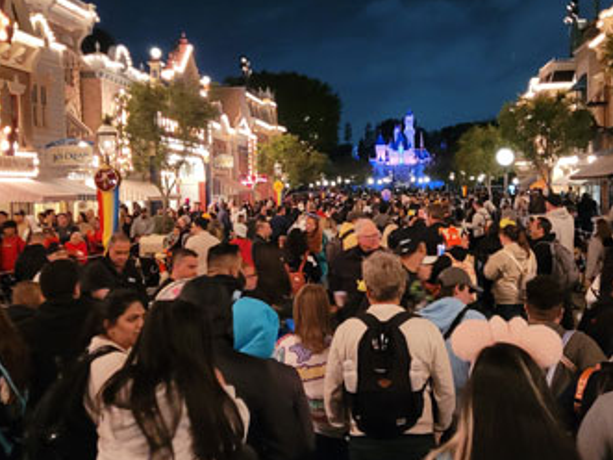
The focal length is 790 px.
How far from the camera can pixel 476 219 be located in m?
19.7

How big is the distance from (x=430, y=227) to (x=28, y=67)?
73.5 ft

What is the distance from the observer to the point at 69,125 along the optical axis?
3435cm

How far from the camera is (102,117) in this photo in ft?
126

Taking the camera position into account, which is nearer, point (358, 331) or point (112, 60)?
point (358, 331)

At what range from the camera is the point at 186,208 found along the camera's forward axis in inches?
1338

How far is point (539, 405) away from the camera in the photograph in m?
2.64

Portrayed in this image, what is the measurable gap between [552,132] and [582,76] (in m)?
5.93

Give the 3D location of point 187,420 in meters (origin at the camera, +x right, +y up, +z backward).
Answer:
(-0.46, -0.74, -3.10)

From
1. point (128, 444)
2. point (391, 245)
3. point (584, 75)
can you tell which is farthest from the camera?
point (584, 75)

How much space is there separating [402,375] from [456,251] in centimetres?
580

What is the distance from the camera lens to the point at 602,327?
237 inches

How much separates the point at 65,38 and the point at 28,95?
5861 mm

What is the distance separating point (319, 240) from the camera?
12987mm

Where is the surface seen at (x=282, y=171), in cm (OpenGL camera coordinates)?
(-234, 578, -7785)

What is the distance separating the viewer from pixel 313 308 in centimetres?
539

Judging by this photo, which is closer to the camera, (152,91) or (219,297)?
(219,297)

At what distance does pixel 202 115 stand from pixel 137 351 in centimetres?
4466

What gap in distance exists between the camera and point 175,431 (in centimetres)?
306

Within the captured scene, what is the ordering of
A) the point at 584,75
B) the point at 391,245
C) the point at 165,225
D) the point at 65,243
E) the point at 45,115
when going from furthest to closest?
the point at 584,75 → the point at 45,115 → the point at 165,225 → the point at 65,243 → the point at 391,245

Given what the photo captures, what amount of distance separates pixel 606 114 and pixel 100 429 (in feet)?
148

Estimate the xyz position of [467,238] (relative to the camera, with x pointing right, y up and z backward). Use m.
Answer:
(3.29, -0.17, -15.96)

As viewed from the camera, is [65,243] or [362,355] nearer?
[362,355]
